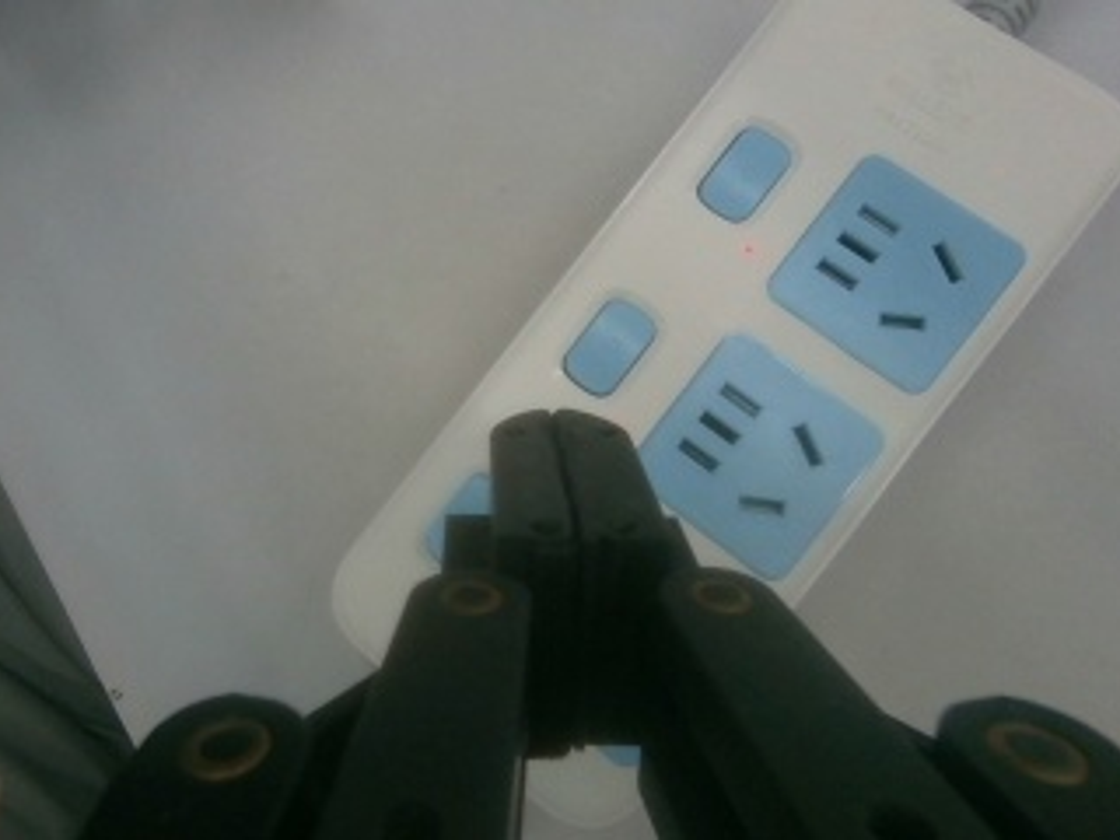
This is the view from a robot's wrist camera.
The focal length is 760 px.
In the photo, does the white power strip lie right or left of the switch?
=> right
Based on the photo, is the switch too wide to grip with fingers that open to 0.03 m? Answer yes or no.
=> no
